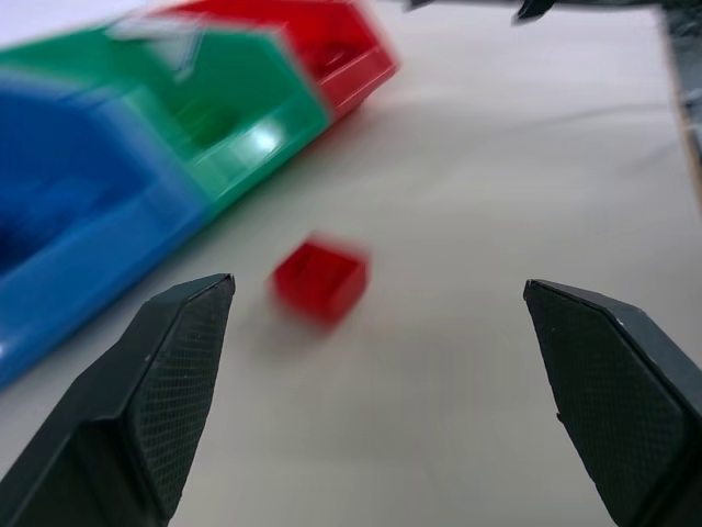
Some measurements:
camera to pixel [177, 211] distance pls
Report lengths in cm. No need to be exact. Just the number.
19
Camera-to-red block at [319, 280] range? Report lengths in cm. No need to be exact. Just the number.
18
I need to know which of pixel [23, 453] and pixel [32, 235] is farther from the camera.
pixel [32, 235]
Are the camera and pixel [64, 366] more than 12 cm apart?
yes
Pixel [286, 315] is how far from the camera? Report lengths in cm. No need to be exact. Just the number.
19
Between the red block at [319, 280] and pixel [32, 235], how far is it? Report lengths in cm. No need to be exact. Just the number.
15
